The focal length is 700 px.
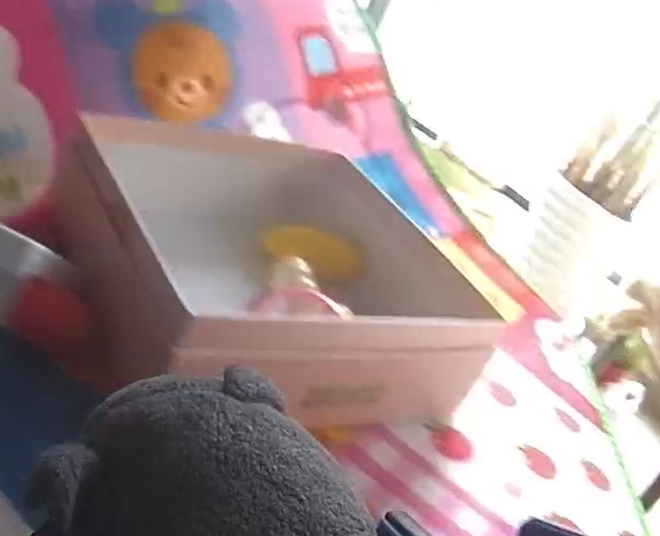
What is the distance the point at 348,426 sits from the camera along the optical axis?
35.2 cm

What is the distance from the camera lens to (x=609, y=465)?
1.482 feet

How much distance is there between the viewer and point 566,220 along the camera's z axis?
173.2 cm

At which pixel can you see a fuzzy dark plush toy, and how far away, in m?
[220,533], 0.115 m

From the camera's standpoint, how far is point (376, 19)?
2825 millimetres

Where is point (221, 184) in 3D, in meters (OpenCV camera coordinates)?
(-0.072, -0.057, 0.467)

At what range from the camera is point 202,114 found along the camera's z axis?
516 millimetres

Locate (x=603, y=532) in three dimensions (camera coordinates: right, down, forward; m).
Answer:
(0.167, 0.149, 0.371)

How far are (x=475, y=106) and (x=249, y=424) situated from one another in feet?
8.41

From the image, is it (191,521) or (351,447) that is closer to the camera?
(191,521)

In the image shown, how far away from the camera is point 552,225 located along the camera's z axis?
176.5 centimetres

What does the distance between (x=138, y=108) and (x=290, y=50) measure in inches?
6.48

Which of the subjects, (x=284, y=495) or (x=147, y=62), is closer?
(x=284, y=495)

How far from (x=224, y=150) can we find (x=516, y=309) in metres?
0.30

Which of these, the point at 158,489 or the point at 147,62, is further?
the point at 147,62

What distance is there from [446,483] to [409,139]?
1.364ft

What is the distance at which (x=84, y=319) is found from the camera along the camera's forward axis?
0.31 metres

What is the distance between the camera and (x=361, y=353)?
321 mm
